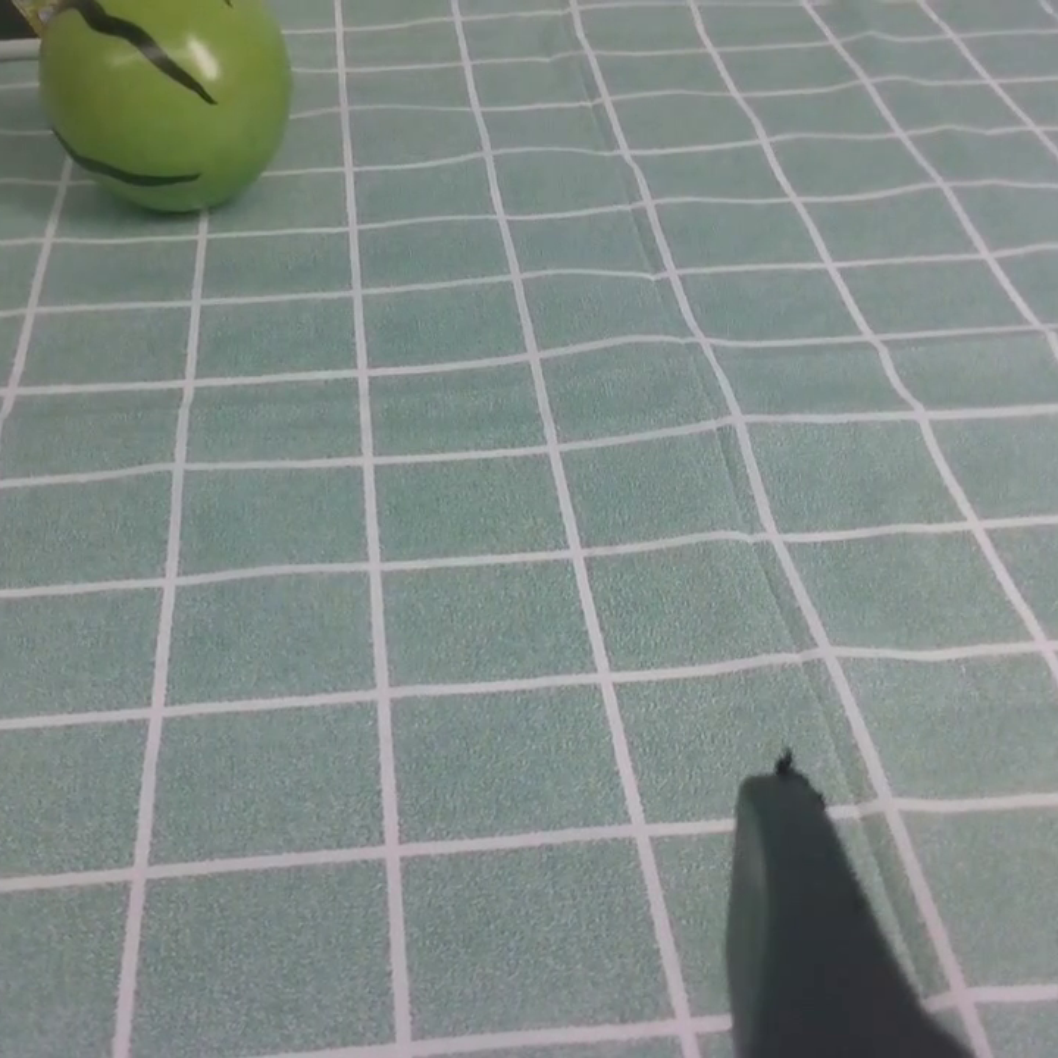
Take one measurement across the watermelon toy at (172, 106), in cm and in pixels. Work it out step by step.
Real size ≈ 7.4 cm
Endpoints: (43, 106), (288, 106)
Apparent size = 288 − 43 = 245 px
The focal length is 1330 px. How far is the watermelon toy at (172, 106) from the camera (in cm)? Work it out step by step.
Distance = focal length × real size / apparent size = 1330 × 7.4 / 245 = 40.2 cm
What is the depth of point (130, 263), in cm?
41.5
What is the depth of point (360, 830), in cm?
26.1
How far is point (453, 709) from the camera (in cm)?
28.3
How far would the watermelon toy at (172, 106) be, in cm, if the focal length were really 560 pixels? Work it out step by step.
Distance = focal length × real size / apparent size = 560 × 7.4 / 245 = 16.9 cm
